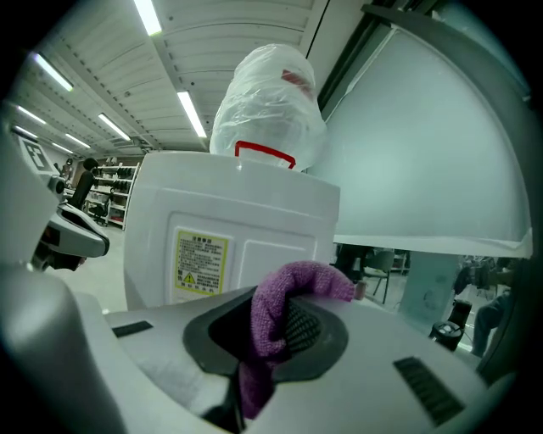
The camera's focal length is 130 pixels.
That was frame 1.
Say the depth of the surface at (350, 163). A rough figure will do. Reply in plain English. 72 cm.
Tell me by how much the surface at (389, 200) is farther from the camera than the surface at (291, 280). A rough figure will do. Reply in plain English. Roughly 34 cm.
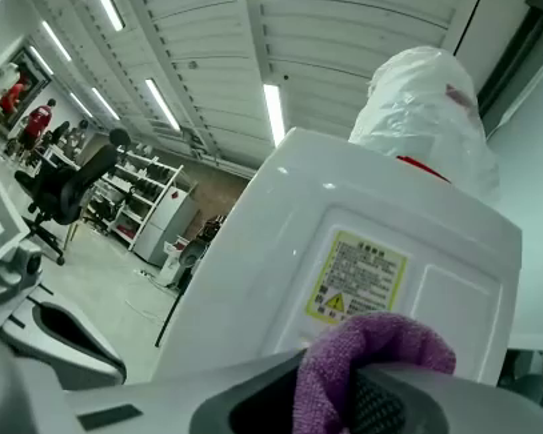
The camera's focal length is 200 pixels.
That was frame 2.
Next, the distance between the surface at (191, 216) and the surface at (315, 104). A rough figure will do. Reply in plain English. Close to 312 cm.
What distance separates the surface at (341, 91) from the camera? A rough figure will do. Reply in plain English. It's about 206 cm away.
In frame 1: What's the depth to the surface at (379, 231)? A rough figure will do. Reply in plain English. It's 45 cm away.
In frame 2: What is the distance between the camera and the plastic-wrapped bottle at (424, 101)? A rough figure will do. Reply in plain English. It's about 23 cm away.
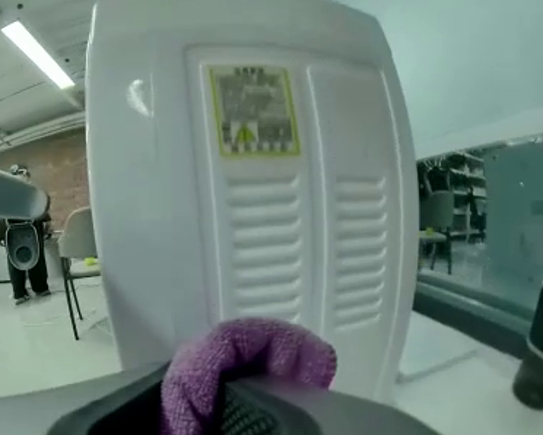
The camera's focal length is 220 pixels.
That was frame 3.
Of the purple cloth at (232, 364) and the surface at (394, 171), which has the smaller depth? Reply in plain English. Closer: the purple cloth at (232, 364)
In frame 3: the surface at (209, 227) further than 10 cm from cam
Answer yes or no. yes
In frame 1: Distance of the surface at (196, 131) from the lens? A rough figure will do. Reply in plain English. Close to 206 cm.
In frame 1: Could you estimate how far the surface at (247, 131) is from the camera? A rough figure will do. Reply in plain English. Close to 18 cm.
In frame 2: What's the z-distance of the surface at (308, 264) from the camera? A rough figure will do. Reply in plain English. Close to 14 cm.
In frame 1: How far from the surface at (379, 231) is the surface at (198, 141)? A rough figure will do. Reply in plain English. It comes to 395 cm.
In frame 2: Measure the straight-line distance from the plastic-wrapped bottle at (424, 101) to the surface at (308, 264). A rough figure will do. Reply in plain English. 31 cm or so.
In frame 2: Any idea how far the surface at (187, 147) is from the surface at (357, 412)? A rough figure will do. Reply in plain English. About 530 cm.
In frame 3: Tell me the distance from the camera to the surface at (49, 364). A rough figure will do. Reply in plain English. About 58 cm from the camera.
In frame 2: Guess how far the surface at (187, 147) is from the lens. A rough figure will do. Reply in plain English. 467 cm or so.
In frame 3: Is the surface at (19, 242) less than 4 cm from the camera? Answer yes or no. no
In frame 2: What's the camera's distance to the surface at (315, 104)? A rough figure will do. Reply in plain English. Close to 241 cm.
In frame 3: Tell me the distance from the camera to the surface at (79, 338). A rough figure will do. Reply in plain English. Estimated at 87 cm.
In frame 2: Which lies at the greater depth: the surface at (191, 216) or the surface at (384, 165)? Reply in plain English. Farther: the surface at (191, 216)
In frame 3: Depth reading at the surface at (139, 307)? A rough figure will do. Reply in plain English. The depth is 12 cm.
